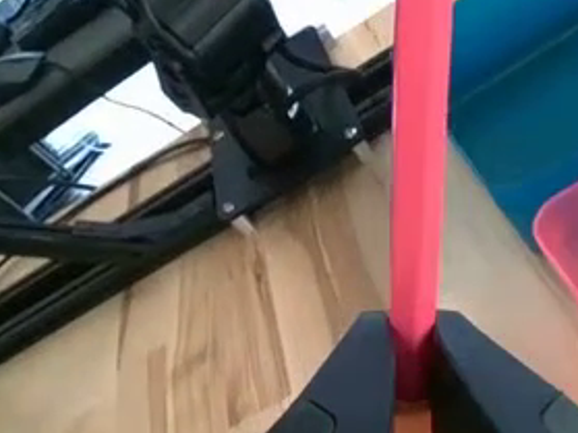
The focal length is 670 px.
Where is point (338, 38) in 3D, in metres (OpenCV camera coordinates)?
(0.049, -0.171, 0.644)

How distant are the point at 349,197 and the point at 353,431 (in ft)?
1.362

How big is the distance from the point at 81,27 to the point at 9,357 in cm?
48.5

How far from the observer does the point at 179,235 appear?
0.538 meters

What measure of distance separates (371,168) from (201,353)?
17.6cm

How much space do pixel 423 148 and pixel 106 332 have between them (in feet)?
1.590

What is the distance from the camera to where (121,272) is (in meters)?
0.554

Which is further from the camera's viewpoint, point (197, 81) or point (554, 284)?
point (197, 81)

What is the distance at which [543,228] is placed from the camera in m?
0.283

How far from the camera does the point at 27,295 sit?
0.600m

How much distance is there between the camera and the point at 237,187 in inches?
20.48

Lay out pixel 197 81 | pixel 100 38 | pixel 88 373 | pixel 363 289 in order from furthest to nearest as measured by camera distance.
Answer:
pixel 100 38, pixel 88 373, pixel 197 81, pixel 363 289

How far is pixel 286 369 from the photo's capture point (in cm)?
40.1

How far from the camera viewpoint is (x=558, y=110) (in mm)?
411

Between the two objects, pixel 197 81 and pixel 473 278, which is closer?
pixel 473 278

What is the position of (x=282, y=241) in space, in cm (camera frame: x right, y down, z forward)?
(-0.3, 1.8, 48.7)

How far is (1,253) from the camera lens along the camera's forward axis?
520 millimetres

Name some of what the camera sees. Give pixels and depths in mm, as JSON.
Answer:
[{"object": "long pink pencil", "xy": [421, 81], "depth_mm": 83}]
